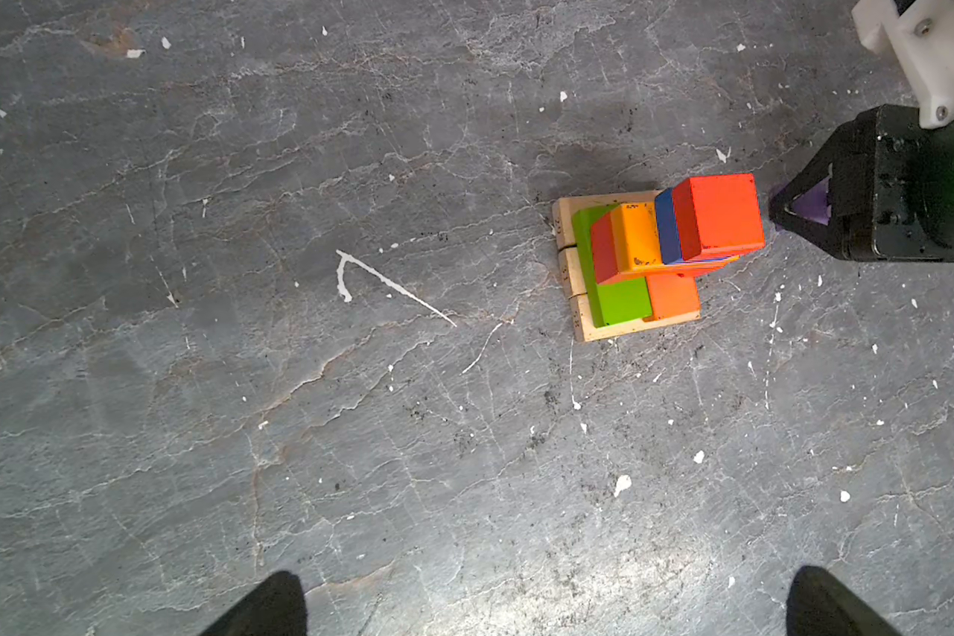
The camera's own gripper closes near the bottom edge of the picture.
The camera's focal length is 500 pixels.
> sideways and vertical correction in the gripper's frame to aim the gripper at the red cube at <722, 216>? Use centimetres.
7.2 cm right and 3.1 cm up
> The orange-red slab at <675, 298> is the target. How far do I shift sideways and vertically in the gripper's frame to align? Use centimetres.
7.2 cm right and 2.7 cm down
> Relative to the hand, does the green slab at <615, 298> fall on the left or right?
Right
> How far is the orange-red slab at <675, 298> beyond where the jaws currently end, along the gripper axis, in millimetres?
189 mm
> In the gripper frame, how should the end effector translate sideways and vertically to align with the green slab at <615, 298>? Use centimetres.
3.8 cm right and 2.3 cm down
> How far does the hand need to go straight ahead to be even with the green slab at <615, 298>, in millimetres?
180 mm
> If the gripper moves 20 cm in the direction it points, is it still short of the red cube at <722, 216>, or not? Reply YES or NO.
NO
